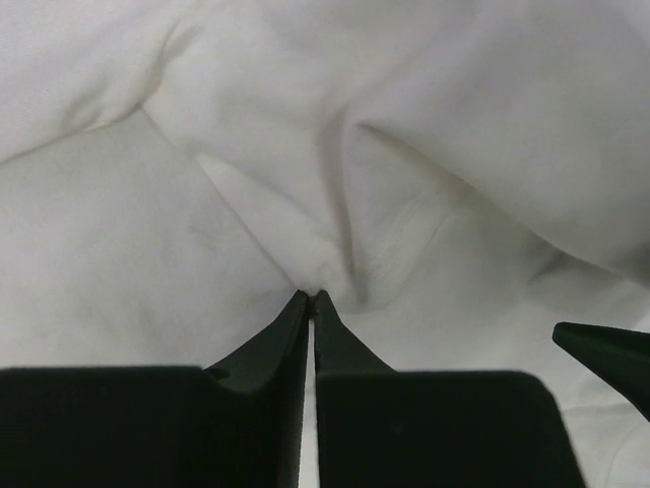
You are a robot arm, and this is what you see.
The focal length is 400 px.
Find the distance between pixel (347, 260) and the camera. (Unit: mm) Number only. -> 140
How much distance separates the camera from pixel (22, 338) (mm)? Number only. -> 140
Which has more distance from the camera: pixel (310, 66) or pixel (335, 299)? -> pixel (335, 299)
